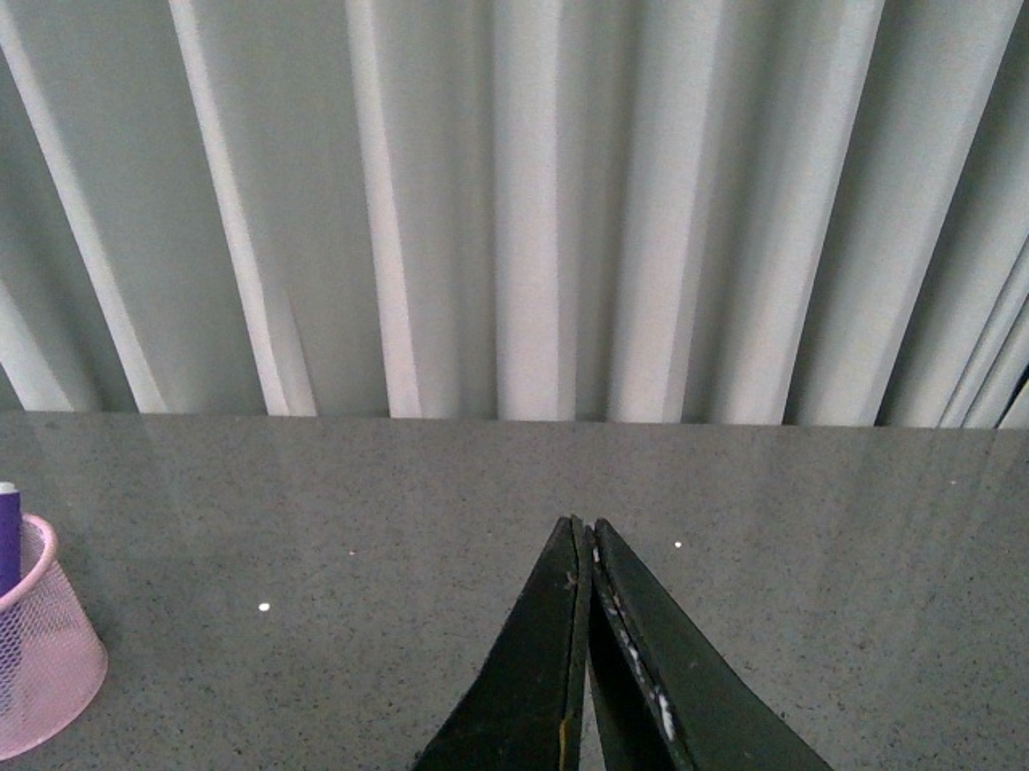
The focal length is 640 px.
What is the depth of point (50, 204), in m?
0.566
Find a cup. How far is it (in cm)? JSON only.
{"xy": [40, 683], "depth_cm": 32.5}
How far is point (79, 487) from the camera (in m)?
0.534
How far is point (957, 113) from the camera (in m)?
0.456
